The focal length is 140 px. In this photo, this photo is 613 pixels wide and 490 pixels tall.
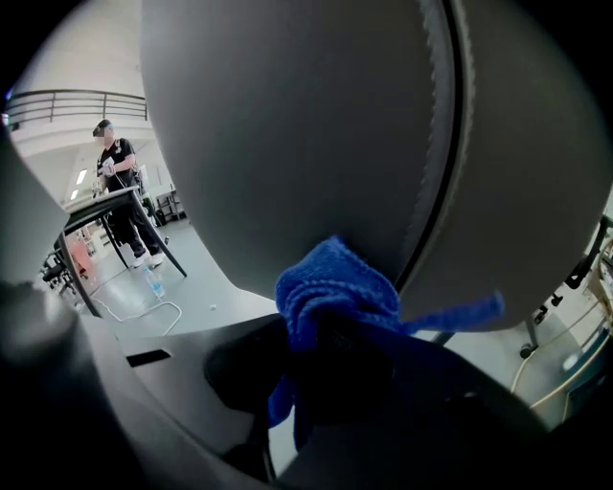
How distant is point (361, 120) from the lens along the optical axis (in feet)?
0.406

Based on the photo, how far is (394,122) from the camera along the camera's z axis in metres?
0.117
